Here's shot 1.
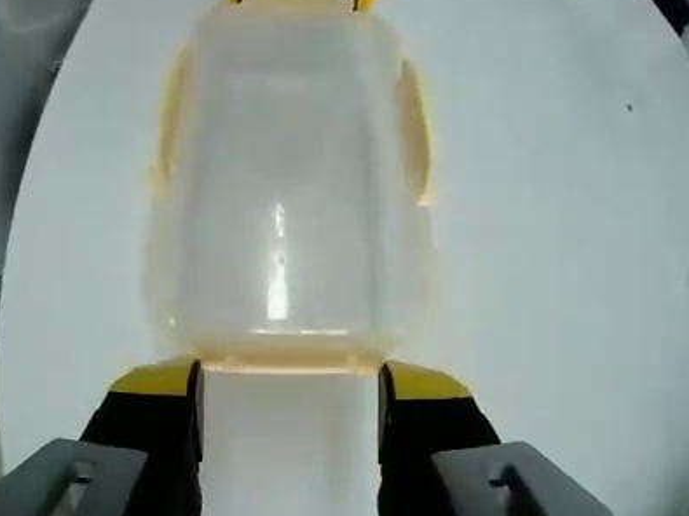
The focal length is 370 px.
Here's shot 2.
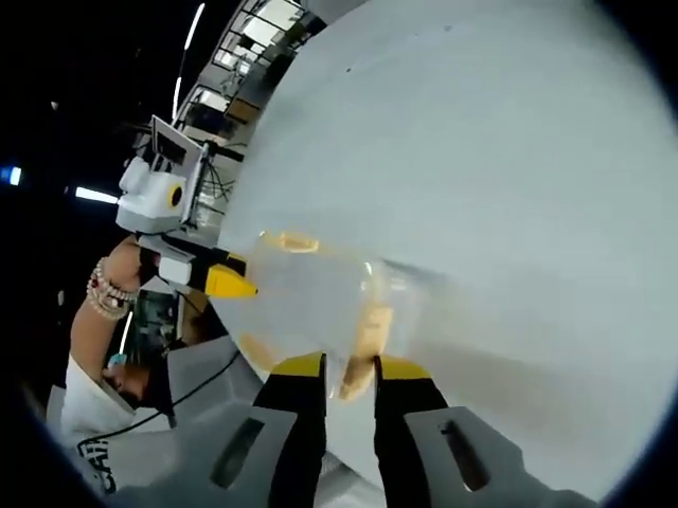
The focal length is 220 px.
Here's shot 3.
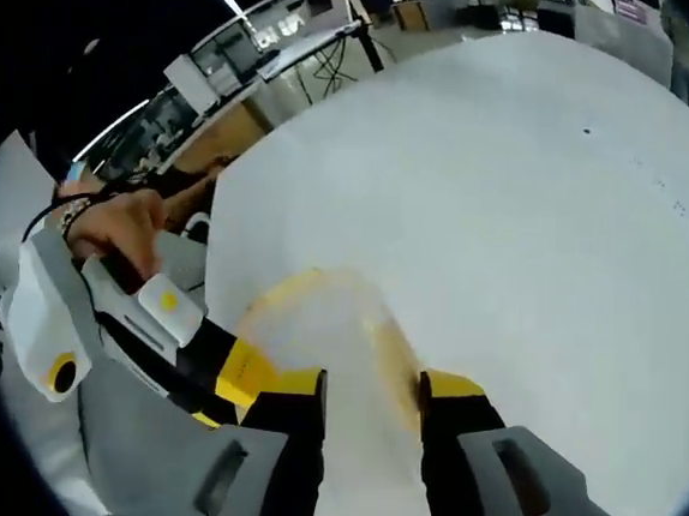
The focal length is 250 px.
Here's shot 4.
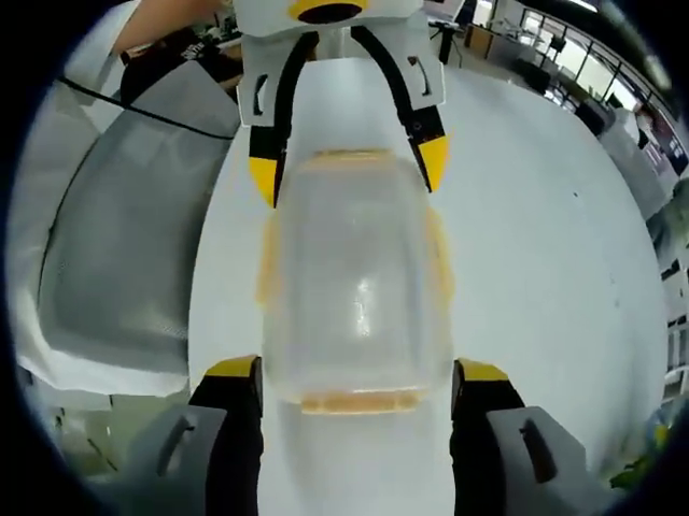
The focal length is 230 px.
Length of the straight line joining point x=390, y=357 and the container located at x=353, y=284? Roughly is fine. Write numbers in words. two inches
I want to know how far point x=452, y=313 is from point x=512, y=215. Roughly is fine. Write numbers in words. six inches
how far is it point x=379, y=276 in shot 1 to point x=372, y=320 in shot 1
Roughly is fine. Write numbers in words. one inch
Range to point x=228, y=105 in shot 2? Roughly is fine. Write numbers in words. one hundred thirty-two inches
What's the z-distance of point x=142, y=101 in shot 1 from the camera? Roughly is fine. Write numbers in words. eight inches
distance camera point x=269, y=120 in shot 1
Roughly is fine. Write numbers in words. eight inches
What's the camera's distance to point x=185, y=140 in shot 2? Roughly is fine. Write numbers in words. twenty-one inches
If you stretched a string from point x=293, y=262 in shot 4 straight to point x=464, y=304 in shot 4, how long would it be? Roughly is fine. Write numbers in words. six inches
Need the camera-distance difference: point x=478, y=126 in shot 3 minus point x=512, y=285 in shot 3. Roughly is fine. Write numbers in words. four inches
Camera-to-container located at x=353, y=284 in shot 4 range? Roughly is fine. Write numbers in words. five inches
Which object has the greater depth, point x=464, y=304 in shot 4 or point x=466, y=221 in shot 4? point x=466, y=221 in shot 4
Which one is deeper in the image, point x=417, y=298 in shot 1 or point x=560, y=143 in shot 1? point x=560, y=143 in shot 1
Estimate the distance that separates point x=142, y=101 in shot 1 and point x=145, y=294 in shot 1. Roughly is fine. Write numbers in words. five inches
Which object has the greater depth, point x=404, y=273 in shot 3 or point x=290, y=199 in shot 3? point x=290, y=199 in shot 3
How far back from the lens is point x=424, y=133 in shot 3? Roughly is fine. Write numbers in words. twelve inches
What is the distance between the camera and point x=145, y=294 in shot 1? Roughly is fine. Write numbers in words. seven inches
